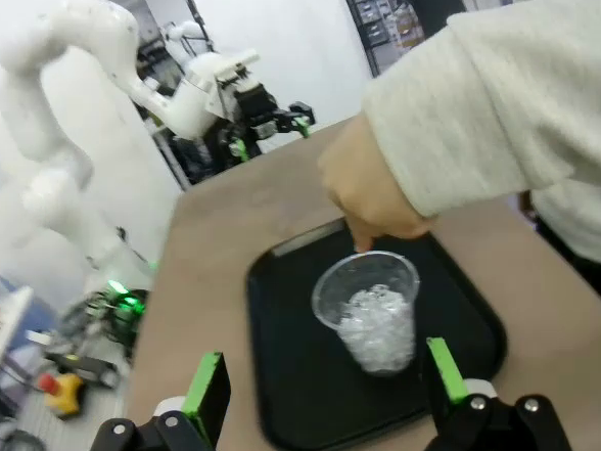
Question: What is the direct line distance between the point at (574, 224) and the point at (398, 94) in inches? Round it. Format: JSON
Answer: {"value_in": 16}

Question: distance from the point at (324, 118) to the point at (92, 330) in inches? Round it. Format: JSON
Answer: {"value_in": 80}

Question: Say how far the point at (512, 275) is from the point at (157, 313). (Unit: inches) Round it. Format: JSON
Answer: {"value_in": 21}

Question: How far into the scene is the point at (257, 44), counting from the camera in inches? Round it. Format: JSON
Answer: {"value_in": 84}

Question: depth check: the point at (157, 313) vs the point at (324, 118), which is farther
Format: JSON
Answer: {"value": "point at (324, 118)"}

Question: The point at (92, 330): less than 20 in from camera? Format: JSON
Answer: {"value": false}

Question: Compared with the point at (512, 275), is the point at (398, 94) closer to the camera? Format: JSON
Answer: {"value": true}

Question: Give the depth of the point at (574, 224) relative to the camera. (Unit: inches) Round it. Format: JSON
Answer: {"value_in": 16}

